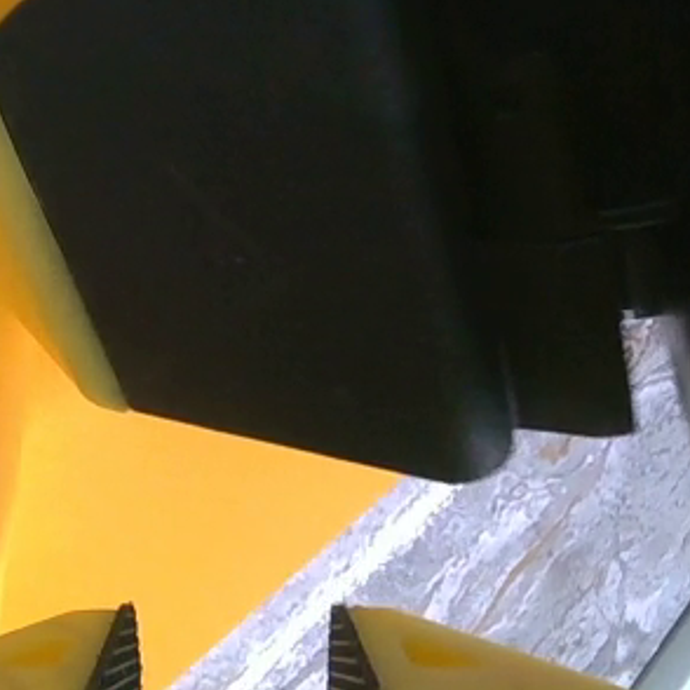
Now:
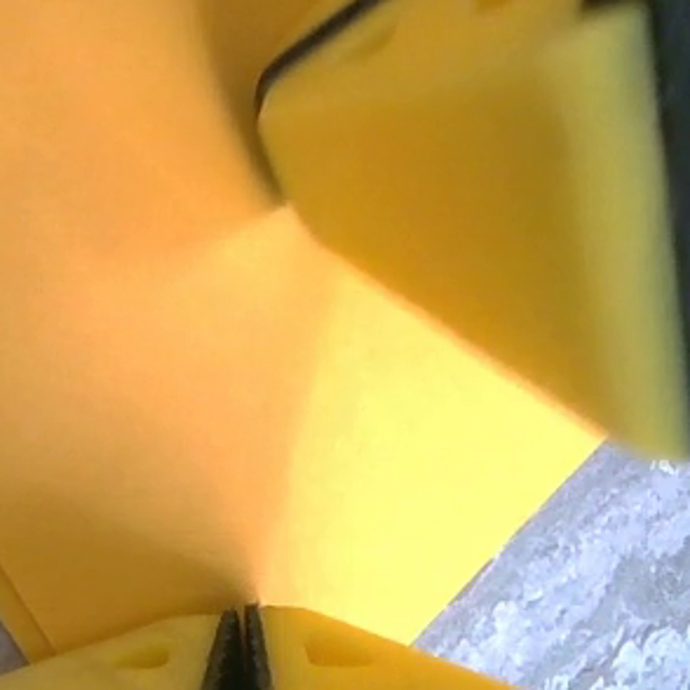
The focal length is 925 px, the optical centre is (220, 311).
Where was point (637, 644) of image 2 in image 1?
hidden
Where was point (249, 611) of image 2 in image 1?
on the gripper
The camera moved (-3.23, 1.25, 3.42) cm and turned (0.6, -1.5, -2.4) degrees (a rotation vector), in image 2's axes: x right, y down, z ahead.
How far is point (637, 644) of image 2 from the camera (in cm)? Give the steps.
Match in image 1: hidden, so can't triangulate
Depth ~ 13.9 cm
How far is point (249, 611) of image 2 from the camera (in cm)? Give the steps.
Match in image 1: it moves with the camera, so can't triangulate
Depth ~ 9.0 cm
